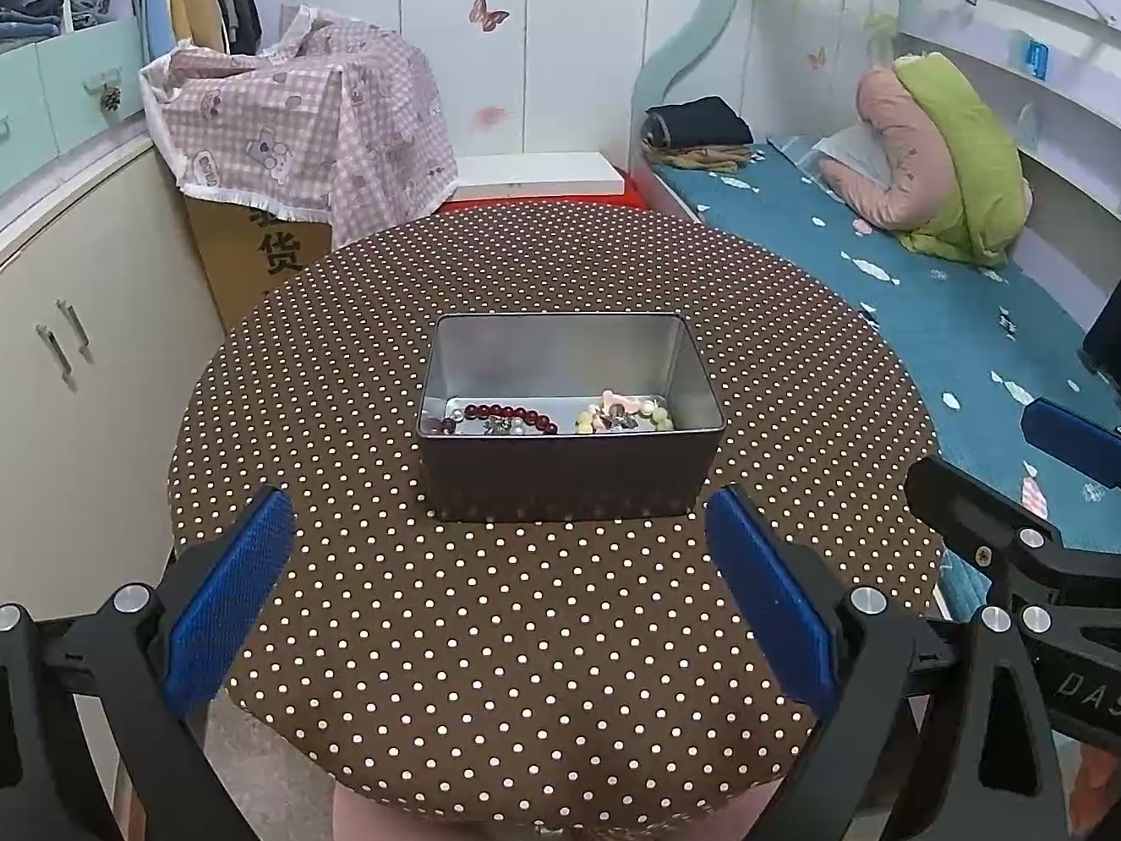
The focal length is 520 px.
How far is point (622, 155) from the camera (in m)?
1.792
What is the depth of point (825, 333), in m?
0.393
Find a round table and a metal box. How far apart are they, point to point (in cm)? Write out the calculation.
Round table: pixel (544, 667), depth ≈ 20.7 cm
Metal box: pixel (569, 485), depth ≈ 24.8 cm
Gap in the image plane ≈ 8.0 cm
Depth gap = 24.8 - 20.7 = 4.1 cm
Straight-line distance = sqrt(gap in the image plane^2 + depth gap^2) = sqrt(8.0^2 + 4.1^2) = 9.0 cm
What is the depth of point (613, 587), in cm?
23.8
